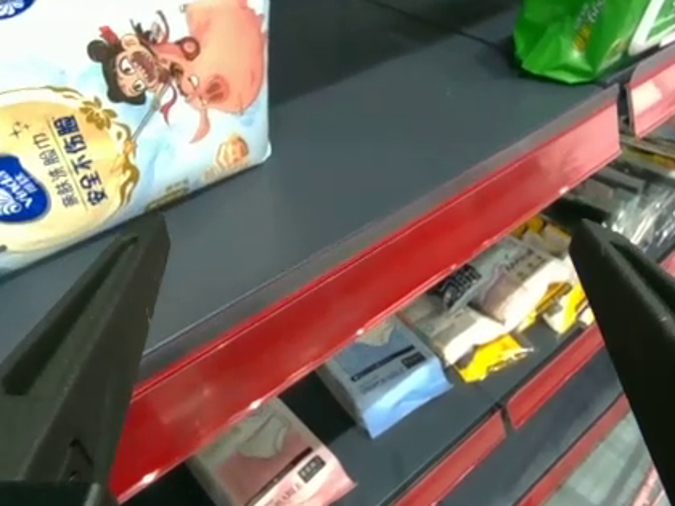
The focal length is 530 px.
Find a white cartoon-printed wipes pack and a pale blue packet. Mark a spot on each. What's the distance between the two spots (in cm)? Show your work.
White cartoon-printed wipes pack: at (45, 122), depth ≈ 22.0 cm
Pale blue packet: at (383, 392), depth ≈ 61.4 cm
Gap in the image plane ≈ 28.0 cm
Depth gap = 61.4 - 22.0 = 39.4 cm
Straight-line distance = √(gap in the image plane² + depth gap²) = √(28.0² + 39.4²) = 48.3 cm
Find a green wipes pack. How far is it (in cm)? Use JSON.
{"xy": [608, 10], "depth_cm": 33.2}
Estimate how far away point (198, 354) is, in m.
0.223
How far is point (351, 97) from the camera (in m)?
0.368
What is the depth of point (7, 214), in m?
0.227
